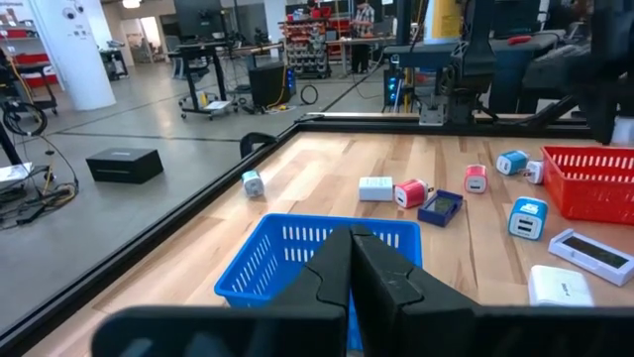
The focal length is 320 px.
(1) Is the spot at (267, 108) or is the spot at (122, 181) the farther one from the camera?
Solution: The spot at (267, 108).
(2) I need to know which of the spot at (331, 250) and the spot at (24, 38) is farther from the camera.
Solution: The spot at (24, 38).
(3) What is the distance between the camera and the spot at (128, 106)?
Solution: Approx. 492 centimeters.
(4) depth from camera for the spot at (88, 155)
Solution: Approx. 319 centimeters.
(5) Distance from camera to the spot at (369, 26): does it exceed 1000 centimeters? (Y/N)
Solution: N.
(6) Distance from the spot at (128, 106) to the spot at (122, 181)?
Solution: Approx. 286 centimeters.
